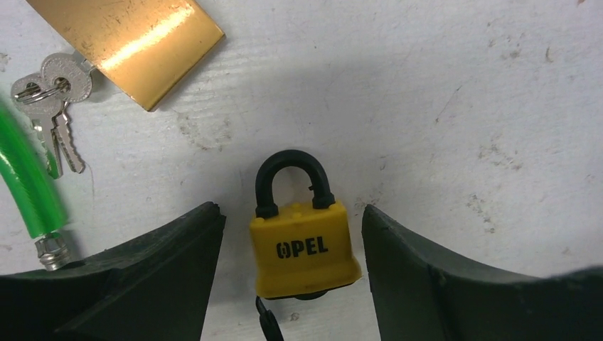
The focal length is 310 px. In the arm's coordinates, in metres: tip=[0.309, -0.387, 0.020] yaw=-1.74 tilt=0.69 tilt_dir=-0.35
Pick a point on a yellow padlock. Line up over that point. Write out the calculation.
Yellow padlock: pixel (306, 262)
Going straight down, the gripper lands at: (289, 209)
Gap right in the image ~ 0.006 m
Gap up in the image ~ -0.018 m
Image right, in the arm's axes = (cos(yaw), sin(yaw)) = (cos(-1.74), sin(-1.74)) = (-0.168, -0.986)
Image up, in the arm's axes = (-sin(yaw), cos(yaw)) = (0.986, -0.168)
Move = gap right * image right + gap up * image up = 0.006 * (-0.168, -0.986) + (-0.018) * (0.986, -0.168) = (-0.019, -0.003) m
New position = tip + move = (0.309, -0.387) + (-0.019, -0.003) = (0.290, -0.390) m
Distance to move = sqrt((-0.019)**2 + (-0.003)**2) = 0.019 m
Lined up to begin with (within 0.02 m)? 0.019 < 0.02, so yes
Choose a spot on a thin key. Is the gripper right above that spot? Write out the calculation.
Thin key: pixel (61, 118)
Going straight down, the gripper lands at: (289, 209)
Gap right in the image ~ -0.099 m
Gap up in the image ~ 0.043 m
Image right, in the arm's axes = (cos(yaw), sin(yaw)) = (cos(-1.74), sin(-1.74)) = (-0.168, -0.986)
Image up, in the arm's axes = (-sin(yaw), cos(yaw)) = (0.986, -0.168)
Move = gap right * image right + gap up * image up = -0.099 * (-0.168, -0.986) + 0.043 * (0.986, -0.168) = (0.059, 0.090) m
New position = tip + move = (0.309, -0.387) + (0.059, 0.090) = (0.368, -0.297) m
Distance to move = sqrt(0.059**2 + 0.090**2) = 0.108 m
Lined up (within 0.02 m)? 0.108 >= 0.02, so no
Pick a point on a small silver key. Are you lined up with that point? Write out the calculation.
Small silver key: pixel (65, 67)
Going straight down, the gripper lands at: (289, 209)
Gap right in the image ~ -0.089 m
Gap up in the image ~ 0.064 m
Image right, in the arm's axes = (cos(yaw), sin(yaw)) = (cos(-1.74), sin(-1.74)) = (-0.168, -0.986)
Image up, in the arm's axes = (-sin(yaw), cos(yaw)) = (0.986, -0.168)
Move = gap right * image right + gap up * image up = -0.089 * (-0.168, -0.986) + 0.064 * (0.986, -0.168) = (0.078, 0.077) m
New position = tip + move = (0.309, -0.387) + (0.078, 0.077) = (0.387, -0.310) m
Distance to move = sqrt(0.078**2 + 0.077**2) = 0.110 m
Lined up (within 0.02 m)? 0.110 >= 0.02, so no
